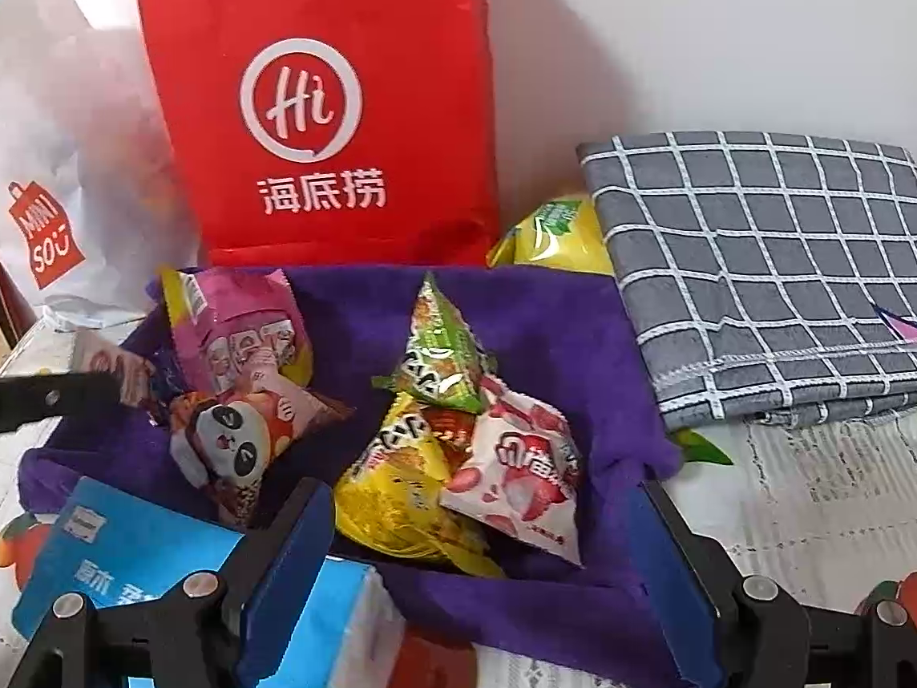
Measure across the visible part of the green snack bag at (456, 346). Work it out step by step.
Actual span ~ 3.7 cm
Opposite edges: (410, 331), (483, 355)
Apparent span = sqrt((483 - 410)**2 + (355 - 331)**2) = 77 px
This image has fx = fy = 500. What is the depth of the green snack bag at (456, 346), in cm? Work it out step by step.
Depth = focal length * actual span / apparent span = 500 * 3.7 / 77 = 24.0 cm
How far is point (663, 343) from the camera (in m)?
0.251
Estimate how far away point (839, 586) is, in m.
0.170
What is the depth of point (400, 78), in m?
0.252
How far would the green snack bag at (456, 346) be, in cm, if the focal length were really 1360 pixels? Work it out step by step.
Depth = focal length * actual span / apparent span = 1360 * 3.7 / 77 = 65.4 cm
